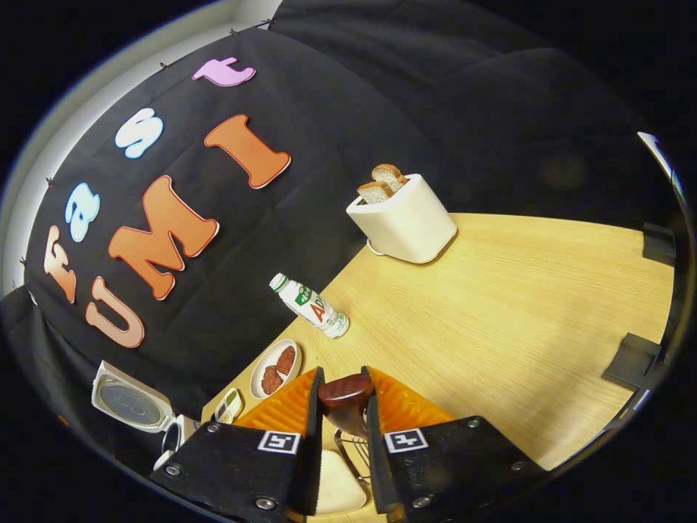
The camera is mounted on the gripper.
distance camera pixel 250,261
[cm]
69.4 centimeters

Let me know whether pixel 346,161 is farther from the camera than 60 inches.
no

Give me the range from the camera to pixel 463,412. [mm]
177 millimeters

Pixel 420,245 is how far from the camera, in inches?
15.2 inches

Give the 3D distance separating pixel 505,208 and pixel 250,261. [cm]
93.0 centimeters

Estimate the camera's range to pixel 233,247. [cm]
66.4 centimeters

